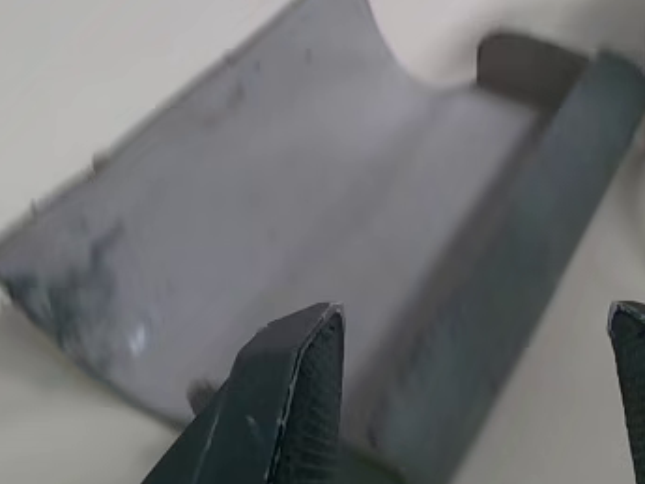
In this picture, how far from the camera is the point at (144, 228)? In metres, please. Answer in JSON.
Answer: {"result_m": 0.191}
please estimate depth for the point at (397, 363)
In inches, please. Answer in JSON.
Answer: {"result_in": 5.4}
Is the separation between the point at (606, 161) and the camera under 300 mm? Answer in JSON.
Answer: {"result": true}
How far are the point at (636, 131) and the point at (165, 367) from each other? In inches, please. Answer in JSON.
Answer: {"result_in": 5.7}
